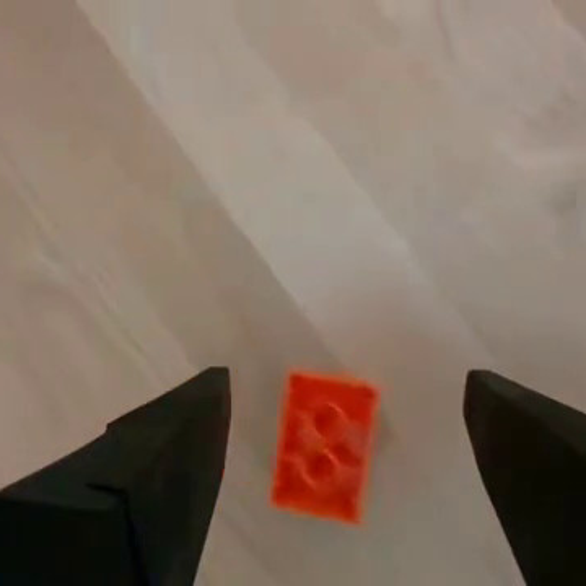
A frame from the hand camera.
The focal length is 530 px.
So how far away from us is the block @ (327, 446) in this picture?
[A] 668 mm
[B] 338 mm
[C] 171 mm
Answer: C
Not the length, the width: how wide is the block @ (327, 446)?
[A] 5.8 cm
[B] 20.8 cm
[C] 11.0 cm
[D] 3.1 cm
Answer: D
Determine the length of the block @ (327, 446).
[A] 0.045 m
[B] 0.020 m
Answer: A
